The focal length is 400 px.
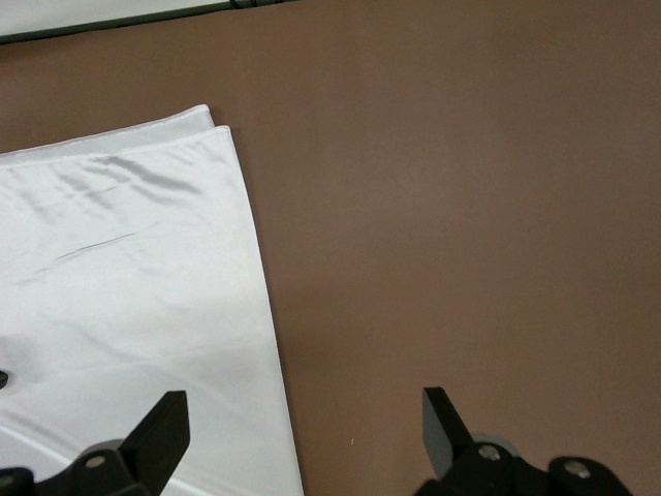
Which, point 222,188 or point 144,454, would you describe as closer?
point 144,454

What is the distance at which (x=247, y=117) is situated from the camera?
24.35 inches

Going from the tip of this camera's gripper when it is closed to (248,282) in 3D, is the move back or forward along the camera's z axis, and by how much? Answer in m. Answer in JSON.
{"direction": "forward", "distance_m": 0.465}

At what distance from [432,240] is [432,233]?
0.037ft

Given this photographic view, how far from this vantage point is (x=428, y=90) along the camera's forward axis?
61.4cm

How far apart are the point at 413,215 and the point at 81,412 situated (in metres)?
0.620

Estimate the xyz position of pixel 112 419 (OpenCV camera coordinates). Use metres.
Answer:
(-0.357, 0.274, 0.639)

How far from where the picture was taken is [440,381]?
63.6 centimetres

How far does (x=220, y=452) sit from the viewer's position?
641mm

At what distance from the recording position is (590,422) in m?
0.637

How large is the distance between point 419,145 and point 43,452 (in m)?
0.776

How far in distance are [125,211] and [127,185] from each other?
0.041 m

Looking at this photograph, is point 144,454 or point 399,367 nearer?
point 144,454

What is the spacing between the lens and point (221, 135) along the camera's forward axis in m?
0.612

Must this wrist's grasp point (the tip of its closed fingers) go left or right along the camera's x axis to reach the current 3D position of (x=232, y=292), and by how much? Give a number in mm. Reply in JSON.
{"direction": "left", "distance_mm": 147}

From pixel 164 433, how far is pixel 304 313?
1.660ft

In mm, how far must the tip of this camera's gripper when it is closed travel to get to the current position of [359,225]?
474

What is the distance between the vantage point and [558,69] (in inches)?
24.04

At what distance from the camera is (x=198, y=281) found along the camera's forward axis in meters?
0.629

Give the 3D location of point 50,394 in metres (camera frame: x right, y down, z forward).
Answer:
(-0.456, 0.233, 0.638)

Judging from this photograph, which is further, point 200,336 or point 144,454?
point 200,336

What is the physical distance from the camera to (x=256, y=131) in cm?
61.9

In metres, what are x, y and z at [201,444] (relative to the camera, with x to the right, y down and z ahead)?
(-0.212, 0.315, 0.640)

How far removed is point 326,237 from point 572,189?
0.391 m

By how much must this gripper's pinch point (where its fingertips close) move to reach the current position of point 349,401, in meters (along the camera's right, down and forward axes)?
(0.037, 0.183, 0.475)
